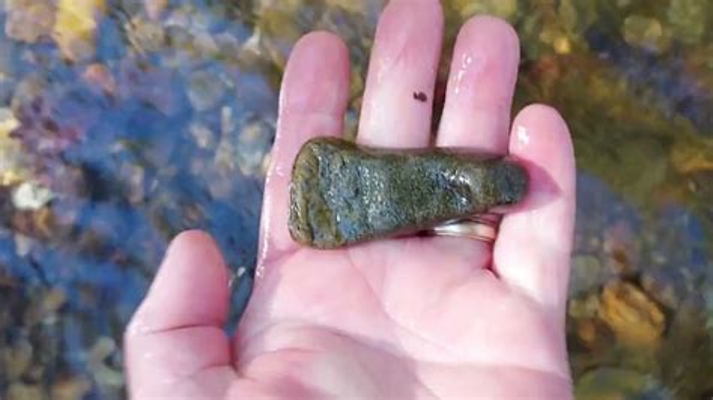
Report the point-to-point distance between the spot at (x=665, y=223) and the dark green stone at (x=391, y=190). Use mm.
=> 158mm
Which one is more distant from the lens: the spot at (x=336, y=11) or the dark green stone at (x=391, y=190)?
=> the spot at (x=336, y=11)
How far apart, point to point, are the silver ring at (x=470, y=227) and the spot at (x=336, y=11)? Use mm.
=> 163mm
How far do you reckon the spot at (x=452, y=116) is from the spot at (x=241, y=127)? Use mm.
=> 126mm
